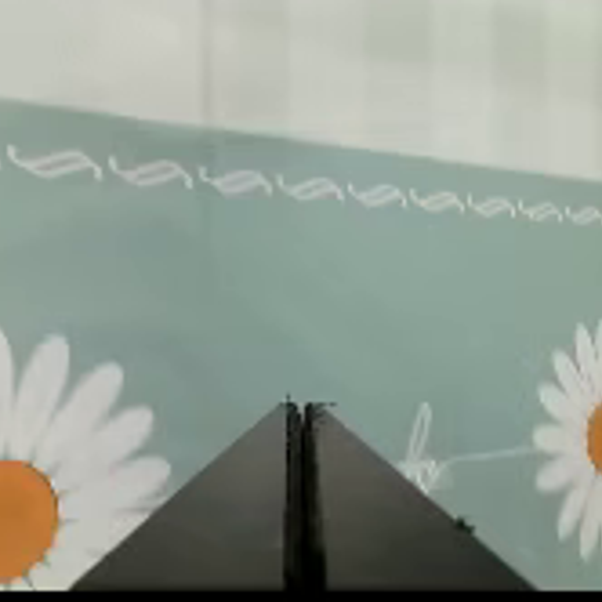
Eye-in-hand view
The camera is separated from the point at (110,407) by 29.7 cm.
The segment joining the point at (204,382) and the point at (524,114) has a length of 21.2 cm.
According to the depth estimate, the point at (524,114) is 42.0 cm from the camera.
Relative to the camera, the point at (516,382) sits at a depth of 41.4 cm.
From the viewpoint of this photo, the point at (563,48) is 43.8 cm away.
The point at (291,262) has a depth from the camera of 34.2 cm.
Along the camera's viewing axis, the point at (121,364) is 30.0 cm out.
